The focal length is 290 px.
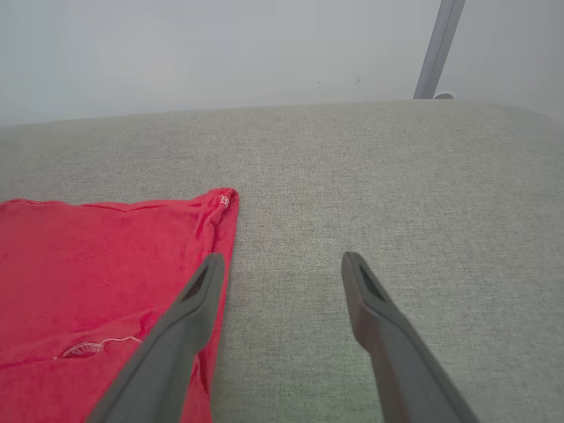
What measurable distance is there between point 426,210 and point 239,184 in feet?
0.49

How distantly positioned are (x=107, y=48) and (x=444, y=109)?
0.48 metres

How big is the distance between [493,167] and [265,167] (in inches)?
8.12

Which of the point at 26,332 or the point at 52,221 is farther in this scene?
the point at 52,221

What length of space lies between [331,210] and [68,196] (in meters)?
0.23

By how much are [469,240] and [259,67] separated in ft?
1.33

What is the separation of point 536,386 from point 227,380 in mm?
161

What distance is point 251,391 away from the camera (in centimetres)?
15.0

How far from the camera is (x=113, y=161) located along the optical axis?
0.28 meters

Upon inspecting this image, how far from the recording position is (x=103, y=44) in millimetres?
428

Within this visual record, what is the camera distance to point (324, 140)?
0.29 metres

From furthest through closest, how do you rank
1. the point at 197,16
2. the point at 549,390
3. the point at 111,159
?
1. the point at 197,16
2. the point at 111,159
3. the point at 549,390

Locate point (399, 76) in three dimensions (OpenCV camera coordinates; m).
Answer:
(0.202, -0.232, 0.497)

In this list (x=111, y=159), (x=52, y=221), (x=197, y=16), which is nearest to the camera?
(x=52, y=221)

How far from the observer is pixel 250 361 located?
15.8 cm

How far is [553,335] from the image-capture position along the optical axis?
16.3 centimetres

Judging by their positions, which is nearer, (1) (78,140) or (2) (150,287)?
(2) (150,287)

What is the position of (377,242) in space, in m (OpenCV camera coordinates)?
(0.067, 0.022, 0.206)

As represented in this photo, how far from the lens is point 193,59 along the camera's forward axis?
45.4 centimetres

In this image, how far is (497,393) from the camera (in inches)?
5.75

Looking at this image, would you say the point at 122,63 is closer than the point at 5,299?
No

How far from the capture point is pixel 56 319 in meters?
0.17

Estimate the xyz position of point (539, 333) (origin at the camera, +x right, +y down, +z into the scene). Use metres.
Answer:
(0.148, 0.070, 0.164)
